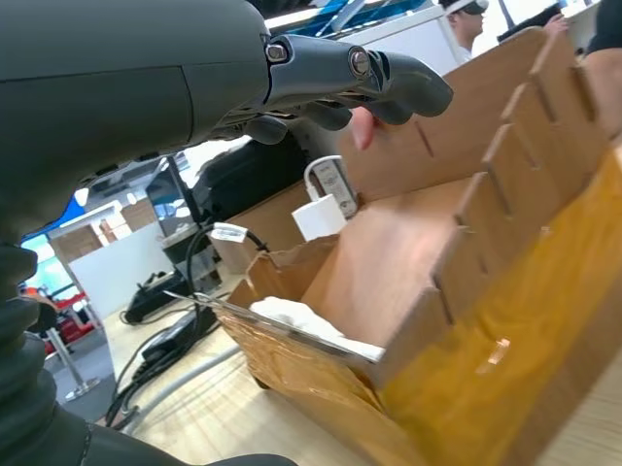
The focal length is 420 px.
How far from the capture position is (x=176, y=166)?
48.17 inches

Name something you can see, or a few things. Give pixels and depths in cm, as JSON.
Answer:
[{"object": "box", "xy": [535, 291], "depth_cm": 16.3}]

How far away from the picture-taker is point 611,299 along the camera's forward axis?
186 millimetres

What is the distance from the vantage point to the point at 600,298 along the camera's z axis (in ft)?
0.597

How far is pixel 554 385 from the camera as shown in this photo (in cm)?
16.7

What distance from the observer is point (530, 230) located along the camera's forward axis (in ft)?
0.534
